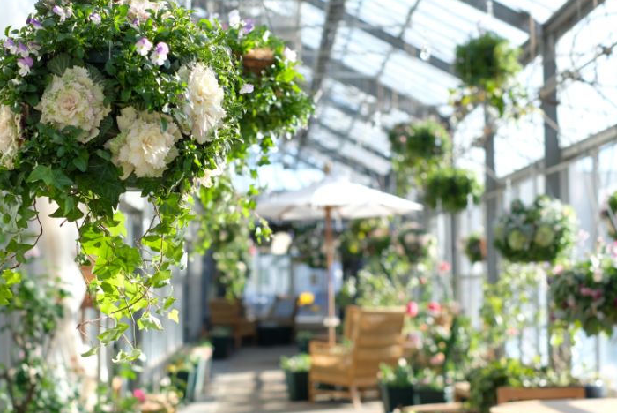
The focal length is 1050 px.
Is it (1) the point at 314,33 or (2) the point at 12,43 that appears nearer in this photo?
(2) the point at 12,43

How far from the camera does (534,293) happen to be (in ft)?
32.1

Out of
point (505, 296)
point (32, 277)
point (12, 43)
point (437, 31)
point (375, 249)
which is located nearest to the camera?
point (12, 43)

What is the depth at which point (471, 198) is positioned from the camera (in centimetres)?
1091

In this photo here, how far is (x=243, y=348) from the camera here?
70.0ft

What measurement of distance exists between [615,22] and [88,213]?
615 centimetres

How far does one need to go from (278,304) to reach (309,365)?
12249mm

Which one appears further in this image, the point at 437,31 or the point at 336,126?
the point at 336,126

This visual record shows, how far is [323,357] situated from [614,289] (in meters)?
6.25

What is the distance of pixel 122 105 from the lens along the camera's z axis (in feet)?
6.67

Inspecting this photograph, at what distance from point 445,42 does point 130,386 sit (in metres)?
4.98

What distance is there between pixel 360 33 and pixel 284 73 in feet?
30.2

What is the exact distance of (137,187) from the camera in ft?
6.94

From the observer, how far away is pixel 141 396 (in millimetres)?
5748

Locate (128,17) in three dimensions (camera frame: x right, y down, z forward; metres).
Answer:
(-0.38, -0.40, 2.18)

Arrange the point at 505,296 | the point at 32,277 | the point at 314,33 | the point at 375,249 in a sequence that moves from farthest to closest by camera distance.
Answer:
the point at 375,249 → the point at 314,33 → the point at 505,296 → the point at 32,277

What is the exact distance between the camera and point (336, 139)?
20.2m

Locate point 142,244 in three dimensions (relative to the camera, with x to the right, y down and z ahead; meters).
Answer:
(-0.35, 0.08, 2.18)

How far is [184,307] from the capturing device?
54.7ft

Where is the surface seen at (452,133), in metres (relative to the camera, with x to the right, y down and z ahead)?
(1.70, -0.86, 12.51)

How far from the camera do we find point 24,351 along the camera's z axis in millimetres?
4432

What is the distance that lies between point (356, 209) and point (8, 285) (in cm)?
921

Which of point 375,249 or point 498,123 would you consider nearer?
point 498,123
